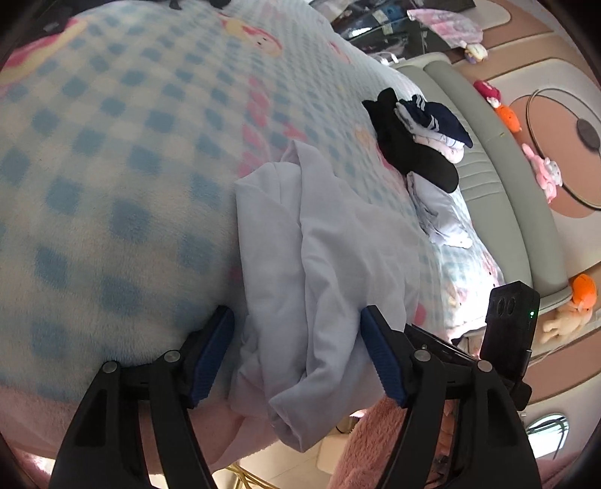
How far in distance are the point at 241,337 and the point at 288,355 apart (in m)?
0.02

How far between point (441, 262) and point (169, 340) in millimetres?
487

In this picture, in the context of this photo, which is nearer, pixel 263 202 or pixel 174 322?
pixel 174 322

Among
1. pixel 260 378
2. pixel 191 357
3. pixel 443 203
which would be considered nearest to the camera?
pixel 191 357

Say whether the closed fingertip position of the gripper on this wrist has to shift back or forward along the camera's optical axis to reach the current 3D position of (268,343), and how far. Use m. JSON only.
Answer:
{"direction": "back", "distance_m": 0.041}

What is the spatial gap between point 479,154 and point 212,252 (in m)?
1.15

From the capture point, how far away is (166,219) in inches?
3.21

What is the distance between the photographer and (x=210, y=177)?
10.4 centimetres

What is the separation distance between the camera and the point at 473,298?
0.41 meters

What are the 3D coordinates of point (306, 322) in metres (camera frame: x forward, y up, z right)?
(0.097, -0.032, 0.005)

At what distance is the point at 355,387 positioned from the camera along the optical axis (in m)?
0.09

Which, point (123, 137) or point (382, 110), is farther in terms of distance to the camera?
point (382, 110)

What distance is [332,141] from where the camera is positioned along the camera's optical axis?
0.714ft

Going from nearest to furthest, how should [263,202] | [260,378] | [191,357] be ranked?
[191,357]
[260,378]
[263,202]

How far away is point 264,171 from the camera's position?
0.12 meters

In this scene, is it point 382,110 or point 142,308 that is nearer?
point 142,308

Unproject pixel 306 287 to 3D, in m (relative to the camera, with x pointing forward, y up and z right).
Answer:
(0.101, -0.017, 0.005)

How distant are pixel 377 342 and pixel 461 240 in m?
0.49

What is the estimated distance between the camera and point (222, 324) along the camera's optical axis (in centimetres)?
8.4

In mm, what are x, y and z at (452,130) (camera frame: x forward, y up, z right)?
(400, 281, 373)

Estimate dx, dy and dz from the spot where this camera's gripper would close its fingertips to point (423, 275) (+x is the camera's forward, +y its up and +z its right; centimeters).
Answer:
(17.0, -0.4, 18.8)

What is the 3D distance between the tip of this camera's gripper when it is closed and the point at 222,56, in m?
0.21

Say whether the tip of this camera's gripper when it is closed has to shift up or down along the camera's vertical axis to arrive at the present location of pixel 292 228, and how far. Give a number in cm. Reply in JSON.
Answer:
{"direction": "up", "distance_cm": 4.5}

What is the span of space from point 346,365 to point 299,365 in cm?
2.1

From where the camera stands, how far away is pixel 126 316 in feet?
0.20

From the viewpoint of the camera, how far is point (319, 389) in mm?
80

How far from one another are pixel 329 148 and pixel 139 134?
0.17m
